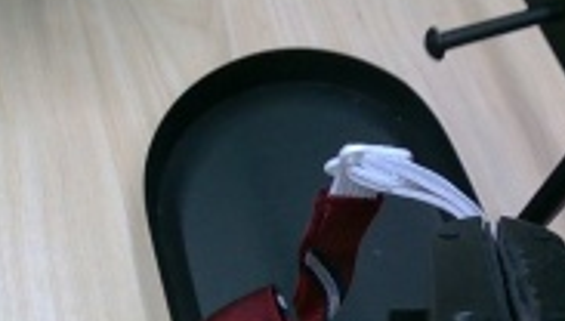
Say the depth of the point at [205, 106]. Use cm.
37.5 cm.

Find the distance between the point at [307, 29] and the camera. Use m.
0.417 m.

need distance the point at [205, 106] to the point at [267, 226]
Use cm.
7.4 cm.

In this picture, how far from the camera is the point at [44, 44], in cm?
40.3 cm.

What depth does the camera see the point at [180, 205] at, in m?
0.355 m.

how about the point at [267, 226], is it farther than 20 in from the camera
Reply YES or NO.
NO.

